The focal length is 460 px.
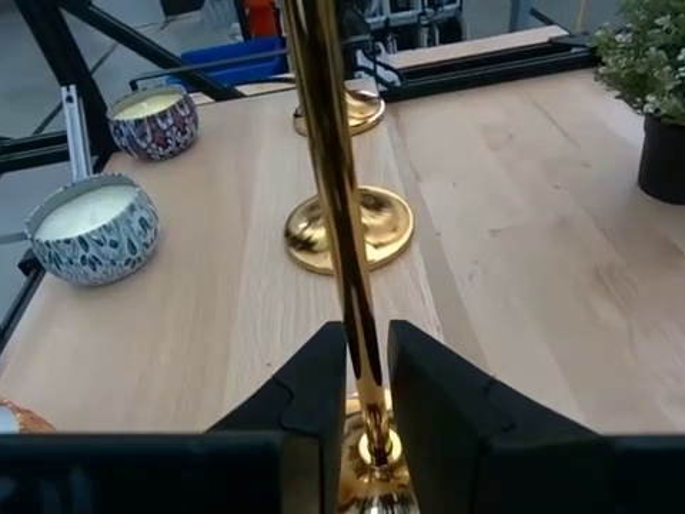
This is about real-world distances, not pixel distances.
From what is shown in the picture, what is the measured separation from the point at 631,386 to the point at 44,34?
2.399 feet

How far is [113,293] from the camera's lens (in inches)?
9.13

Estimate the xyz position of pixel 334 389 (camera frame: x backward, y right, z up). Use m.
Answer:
(-0.070, -0.001, -0.020)

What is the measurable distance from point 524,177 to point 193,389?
0.433 m

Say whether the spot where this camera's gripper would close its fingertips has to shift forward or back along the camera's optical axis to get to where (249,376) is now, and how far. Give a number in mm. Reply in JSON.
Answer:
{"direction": "forward", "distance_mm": 75}

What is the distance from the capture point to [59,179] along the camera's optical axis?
2448 mm

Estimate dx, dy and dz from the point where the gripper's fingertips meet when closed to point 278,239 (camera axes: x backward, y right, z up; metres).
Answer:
(-0.136, -0.039, 0.029)

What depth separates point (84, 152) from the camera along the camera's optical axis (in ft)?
2.020

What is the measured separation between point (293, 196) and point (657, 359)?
276mm

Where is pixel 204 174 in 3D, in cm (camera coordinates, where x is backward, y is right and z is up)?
(-30.7, -9.4, 5.6)

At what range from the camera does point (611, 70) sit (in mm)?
383

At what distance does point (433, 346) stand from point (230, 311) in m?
0.142

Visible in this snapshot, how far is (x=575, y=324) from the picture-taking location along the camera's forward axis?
35.7 cm

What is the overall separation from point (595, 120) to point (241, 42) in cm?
232.5

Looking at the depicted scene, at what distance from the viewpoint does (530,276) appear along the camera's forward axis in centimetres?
39.9

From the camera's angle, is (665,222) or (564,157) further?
(564,157)

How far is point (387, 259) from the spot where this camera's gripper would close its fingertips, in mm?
113

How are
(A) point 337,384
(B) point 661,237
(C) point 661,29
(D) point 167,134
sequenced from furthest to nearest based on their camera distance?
(B) point 661,237 → (C) point 661,29 → (D) point 167,134 → (A) point 337,384

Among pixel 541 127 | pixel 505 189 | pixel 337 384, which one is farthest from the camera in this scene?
pixel 541 127

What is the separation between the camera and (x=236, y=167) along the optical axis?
12.16 inches

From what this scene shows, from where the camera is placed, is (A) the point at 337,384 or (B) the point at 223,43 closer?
(A) the point at 337,384

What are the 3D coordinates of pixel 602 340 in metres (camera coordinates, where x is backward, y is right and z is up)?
(-0.345, 0.191, -0.061)

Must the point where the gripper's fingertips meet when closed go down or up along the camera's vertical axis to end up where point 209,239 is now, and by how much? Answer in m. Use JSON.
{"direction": "up", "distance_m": 0.029}

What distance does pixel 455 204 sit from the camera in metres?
0.485

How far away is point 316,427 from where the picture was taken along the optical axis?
59 millimetres

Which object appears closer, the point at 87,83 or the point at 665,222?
the point at 665,222

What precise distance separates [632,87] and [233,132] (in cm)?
32.6
